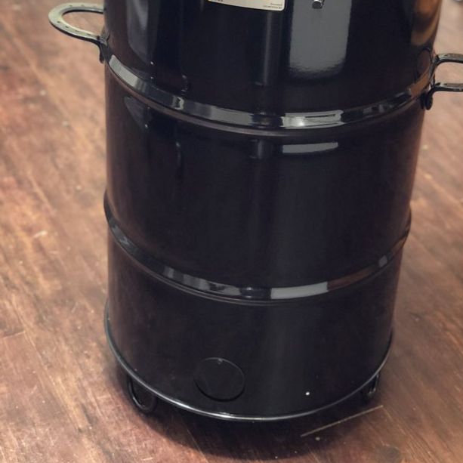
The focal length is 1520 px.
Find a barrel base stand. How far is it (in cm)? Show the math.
Position in the image: (152, 396)
Endpoints: (127, 382), (371, 398)
Apparent span = √((371 - 127)² + (398 - 382)²) = 245 px
Physical span ≈ 37.7 cm
Depth = focal length · physical span / apparent span = 1520 · 37.7 / 245 = 233.9 cm
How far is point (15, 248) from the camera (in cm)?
266.4
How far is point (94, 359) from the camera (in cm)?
244.0
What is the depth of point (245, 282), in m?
2.10
